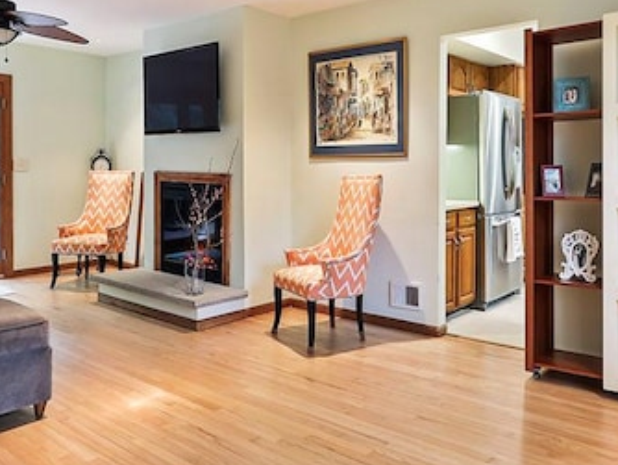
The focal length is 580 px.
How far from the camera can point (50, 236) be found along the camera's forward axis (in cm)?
703

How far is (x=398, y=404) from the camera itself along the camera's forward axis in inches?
124

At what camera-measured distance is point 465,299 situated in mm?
4849

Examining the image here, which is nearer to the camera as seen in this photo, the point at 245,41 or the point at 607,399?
the point at 607,399

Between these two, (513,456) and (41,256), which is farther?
(41,256)

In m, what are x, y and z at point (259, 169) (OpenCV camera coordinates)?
(-0.41, -0.56, 4.93)

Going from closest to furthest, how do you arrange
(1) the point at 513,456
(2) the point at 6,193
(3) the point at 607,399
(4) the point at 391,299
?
(1) the point at 513,456 < (3) the point at 607,399 < (4) the point at 391,299 < (2) the point at 6,193

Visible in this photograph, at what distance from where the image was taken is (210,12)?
489cm

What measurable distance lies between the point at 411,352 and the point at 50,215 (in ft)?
15.9

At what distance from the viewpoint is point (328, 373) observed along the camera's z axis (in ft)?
11.9

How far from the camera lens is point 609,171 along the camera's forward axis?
2.99m

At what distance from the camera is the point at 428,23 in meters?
4.10

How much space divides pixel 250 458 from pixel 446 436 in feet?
2.93

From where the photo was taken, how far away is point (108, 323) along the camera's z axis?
483 centimetres

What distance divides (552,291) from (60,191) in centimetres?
567

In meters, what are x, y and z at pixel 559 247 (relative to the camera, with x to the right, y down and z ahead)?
(1.59, 0.08, 3.58)

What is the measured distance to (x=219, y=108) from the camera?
4912 millimetres

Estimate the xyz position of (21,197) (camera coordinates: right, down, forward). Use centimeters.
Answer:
(-318, -43, 668)

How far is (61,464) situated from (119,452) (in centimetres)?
22

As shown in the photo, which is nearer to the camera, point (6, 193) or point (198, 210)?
point (198, 210)

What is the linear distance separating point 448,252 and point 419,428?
1.93 m

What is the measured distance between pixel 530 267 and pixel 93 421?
2.49 meters

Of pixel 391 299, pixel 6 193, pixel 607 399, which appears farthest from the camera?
pixel 6 193
